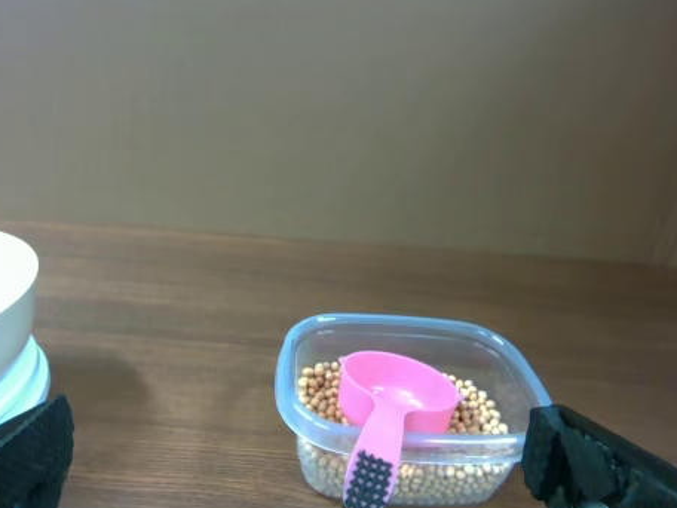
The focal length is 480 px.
In the real scene, pixel (x=52, y=479) and pixel (x=218, y=309) are separated by 386 millimeters, point to point.
Relative to the camera, pixel (x=539, y=177) sits at a depth of 630 millimeters.
Pixel (x=156, y=73) sits 537 millimeters from the camera.
From the viewpoint of this photo, pixel (x=52, y=479) is 85 millimeters away.
